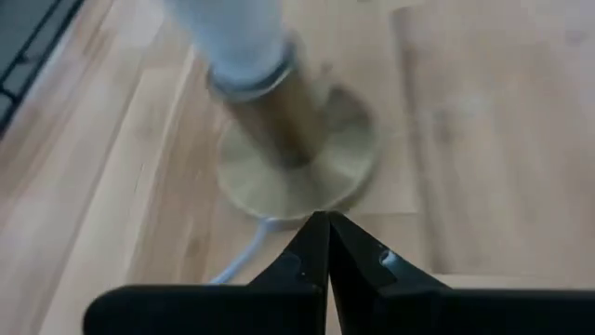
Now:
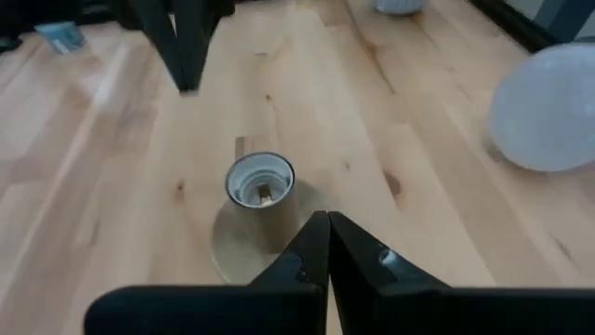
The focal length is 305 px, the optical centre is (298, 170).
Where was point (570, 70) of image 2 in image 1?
out of view
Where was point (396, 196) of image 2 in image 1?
out of view
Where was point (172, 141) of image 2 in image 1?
[307, 19]
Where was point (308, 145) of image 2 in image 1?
[501, 13]
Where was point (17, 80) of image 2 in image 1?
out of view
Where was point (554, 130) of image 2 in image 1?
out of view
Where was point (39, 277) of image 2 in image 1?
[183, 162]
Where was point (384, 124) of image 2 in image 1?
out of view
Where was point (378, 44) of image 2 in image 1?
out of view
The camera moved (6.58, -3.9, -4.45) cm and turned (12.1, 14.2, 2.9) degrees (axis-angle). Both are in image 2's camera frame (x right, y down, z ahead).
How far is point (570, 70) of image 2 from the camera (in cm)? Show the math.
In image 1: out of view, so can't triangulate
Depth ≈ 21.2 cm
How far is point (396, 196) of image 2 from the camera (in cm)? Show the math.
In image 1: out of view, so can't triangulate
Depth ≈ 24.6 cm
